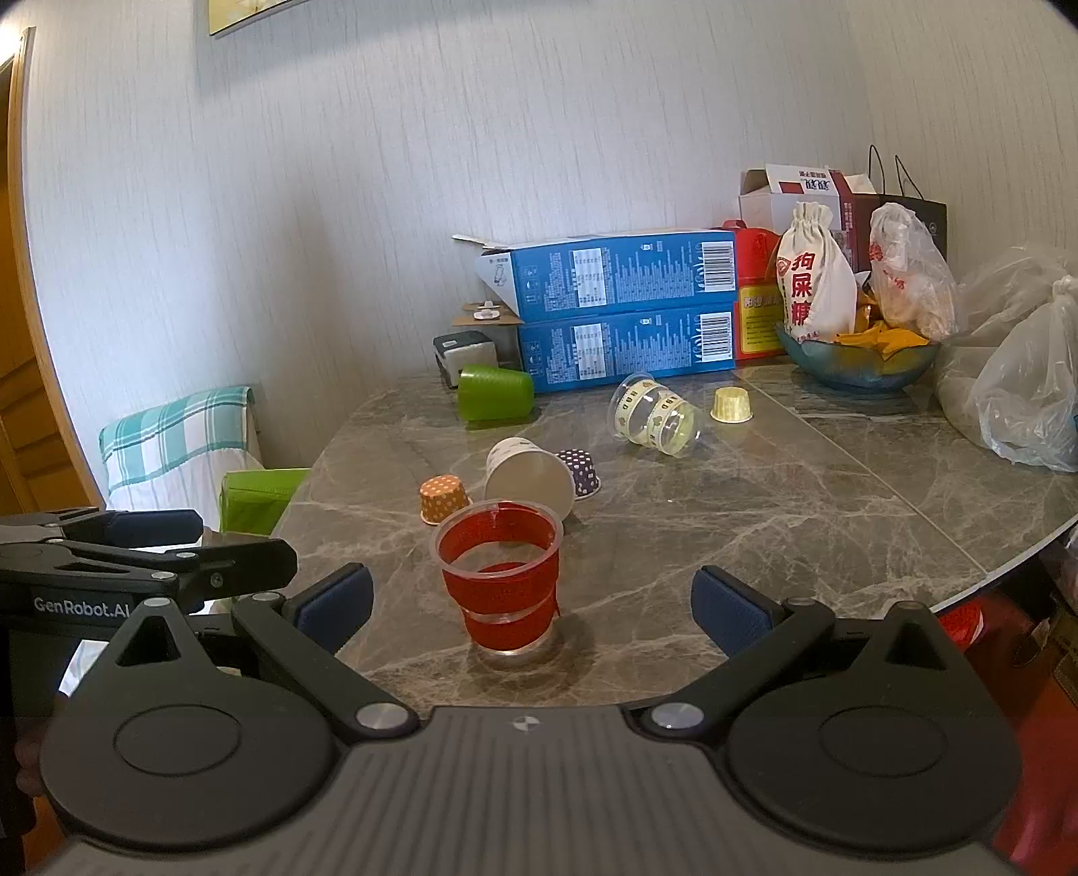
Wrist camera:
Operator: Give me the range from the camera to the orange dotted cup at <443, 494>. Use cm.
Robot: 42.5 centimeters
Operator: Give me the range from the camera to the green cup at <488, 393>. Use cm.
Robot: 60.5 centimeters
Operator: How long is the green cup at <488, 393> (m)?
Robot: 0.092 meters
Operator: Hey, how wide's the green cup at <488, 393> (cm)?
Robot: 6.4 centimeters
